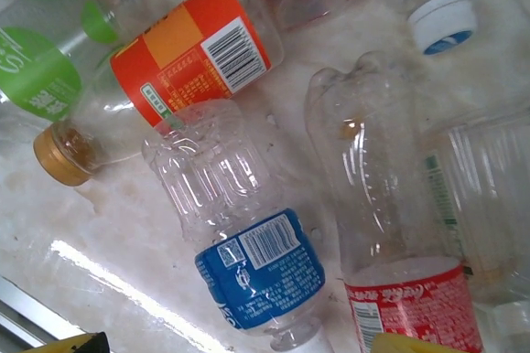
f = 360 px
If a cloth were dragged sideways across the view toward the left, which would be the final one it met, the blue-labelled bottle at 250,257 or the red-labelled bottle at 402,303?
Answer:
The blue-labelled bottle
Which side of the frame, right or left, would you cut away to lose the blue-labelled bottle at 250,257 while keeping the red-labelled bottle at 402,303?
Answer:
Left
